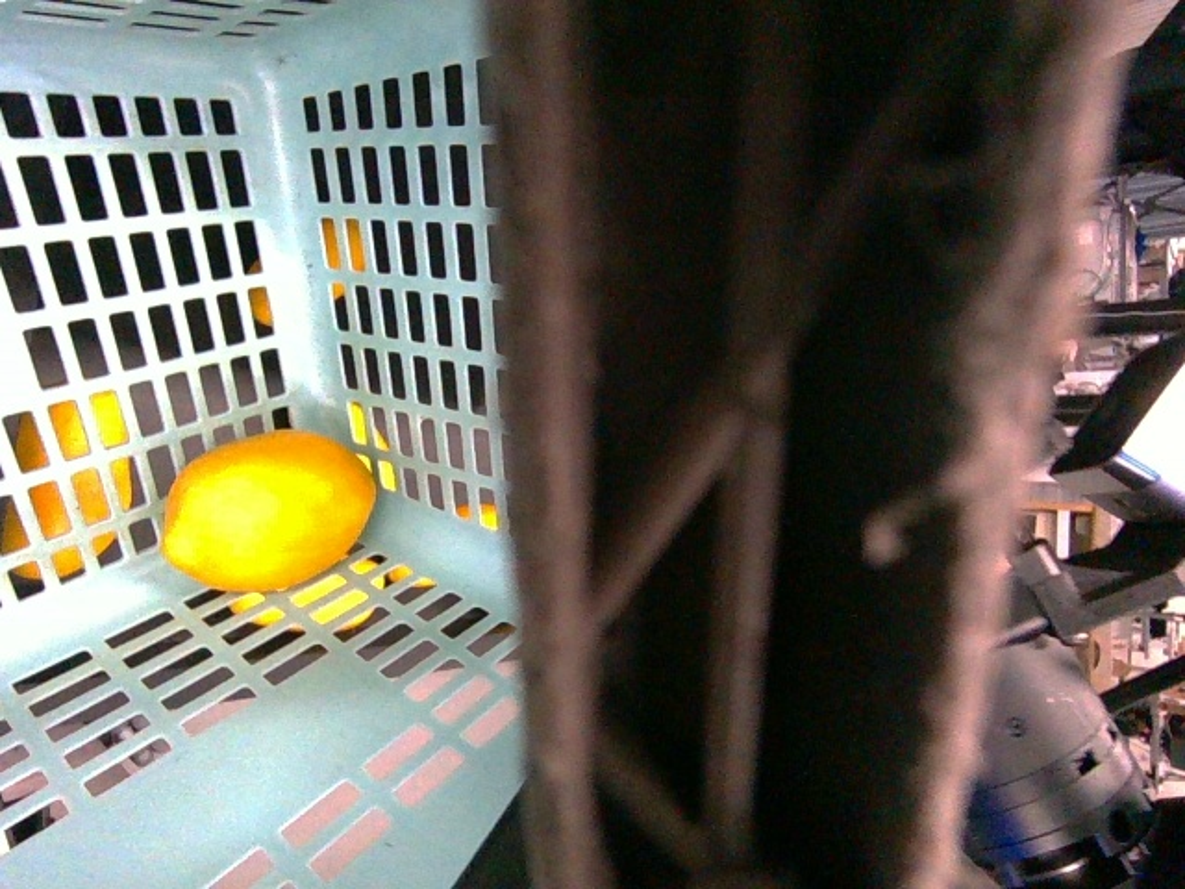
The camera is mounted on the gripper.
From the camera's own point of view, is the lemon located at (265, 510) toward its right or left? left
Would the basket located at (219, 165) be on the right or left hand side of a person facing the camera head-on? right
